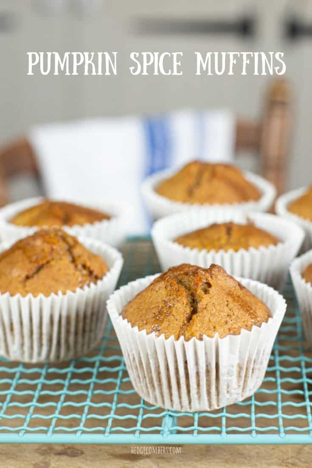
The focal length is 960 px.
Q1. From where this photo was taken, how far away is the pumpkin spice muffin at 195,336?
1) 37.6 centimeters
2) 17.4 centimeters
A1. 1

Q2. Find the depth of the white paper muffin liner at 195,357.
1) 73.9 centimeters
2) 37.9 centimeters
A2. 2

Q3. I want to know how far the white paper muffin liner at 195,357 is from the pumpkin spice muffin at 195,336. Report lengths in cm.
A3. 0.9 centimeters

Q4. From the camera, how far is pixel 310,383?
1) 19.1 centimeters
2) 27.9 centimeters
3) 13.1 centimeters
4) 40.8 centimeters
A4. 4

